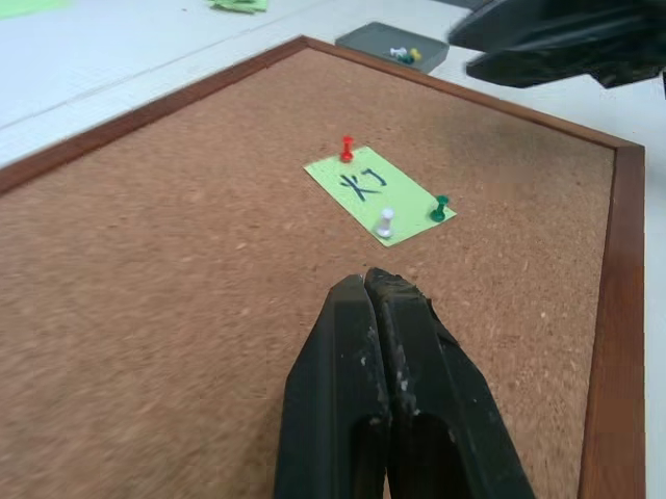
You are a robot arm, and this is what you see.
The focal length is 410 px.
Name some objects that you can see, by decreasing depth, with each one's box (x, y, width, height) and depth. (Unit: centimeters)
gray plastic tray: [335, 22, 114, 51]; 42.0 cm
red push pin: [340, 135, 14, 28]; 24.1 cm
green paper note: [305, 147, 138, 99]; 22.8 cm
green push pin: [430, 195, 19, 27]; 21.0 cm
white push pin: [376, 208, 18, 30]; 19.6 cm
cork board: [0, 38, 642, 461]; 16.4 cm

